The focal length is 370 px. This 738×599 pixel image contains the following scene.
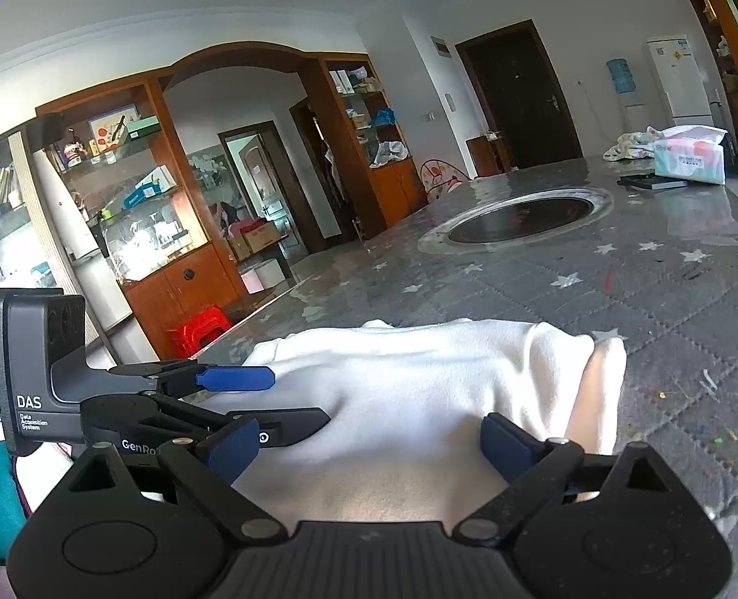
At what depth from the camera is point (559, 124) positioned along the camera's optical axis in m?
3.619

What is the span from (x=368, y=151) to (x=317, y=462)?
388.7cm

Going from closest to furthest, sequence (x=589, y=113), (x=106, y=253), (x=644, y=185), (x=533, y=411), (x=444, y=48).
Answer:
(x=533, y=411) → (x=644, y=185) → (x=106, y=253) → (x=589, y=113) → (x=444, y=48)

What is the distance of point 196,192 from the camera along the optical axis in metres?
2.160

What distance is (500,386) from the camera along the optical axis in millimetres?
162

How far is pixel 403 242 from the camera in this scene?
0.637m

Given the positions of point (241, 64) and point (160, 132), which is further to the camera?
point (241, 64)

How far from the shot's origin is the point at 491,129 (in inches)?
159.42

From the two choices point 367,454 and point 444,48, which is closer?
point 367,454

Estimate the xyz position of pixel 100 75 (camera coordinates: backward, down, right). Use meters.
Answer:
(-1.580, -1.499, -1.709)

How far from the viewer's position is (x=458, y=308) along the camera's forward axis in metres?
0.308

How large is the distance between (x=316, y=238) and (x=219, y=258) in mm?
2995

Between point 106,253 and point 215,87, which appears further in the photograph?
point 215,87

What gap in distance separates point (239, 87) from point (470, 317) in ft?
14.918

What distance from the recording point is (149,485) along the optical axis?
0.068 m

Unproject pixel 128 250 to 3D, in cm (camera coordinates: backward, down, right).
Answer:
(-190.2, -33.0, -145.8)

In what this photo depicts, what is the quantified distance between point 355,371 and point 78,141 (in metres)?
2.533

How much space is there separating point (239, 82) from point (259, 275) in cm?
233.5

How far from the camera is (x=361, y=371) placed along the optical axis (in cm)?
22.5

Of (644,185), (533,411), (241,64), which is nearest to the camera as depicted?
(533,411)

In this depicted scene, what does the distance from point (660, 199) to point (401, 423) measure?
0.471m

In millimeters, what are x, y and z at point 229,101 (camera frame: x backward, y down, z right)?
(-3847, -2459, -1683)

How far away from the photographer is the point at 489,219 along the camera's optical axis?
0.569 meters
